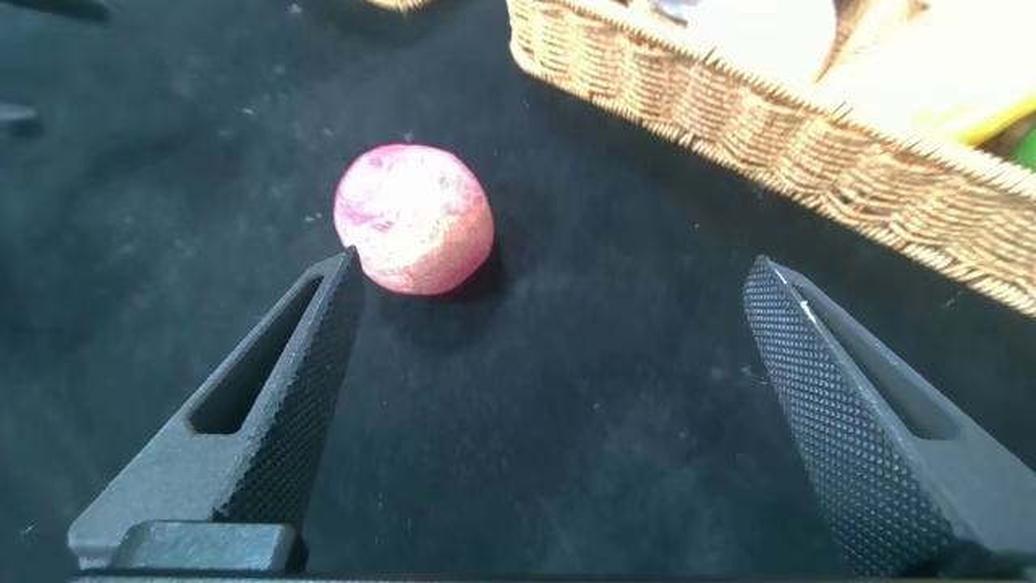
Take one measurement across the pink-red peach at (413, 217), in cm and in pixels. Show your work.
Real size ≈ 7.2 cm
Endpoints: (356, 160), (470, 274)
Size in the image = √((470 − 356)² + (274 − 160)²) = 161 px
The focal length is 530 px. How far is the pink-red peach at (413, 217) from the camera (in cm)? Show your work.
Distance = focal length × real size ÷ size in the image = 530 × 7.2 ÷ 161 = 23.7 cm
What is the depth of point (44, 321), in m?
0.310
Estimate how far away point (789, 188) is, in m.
0.256
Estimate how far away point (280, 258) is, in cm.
29.9
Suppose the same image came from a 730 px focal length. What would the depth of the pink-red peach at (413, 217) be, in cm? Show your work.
Distance = focal length × real size ÷ size in the image = 730 × 7.2 ÷ 161 = 32.6 cm
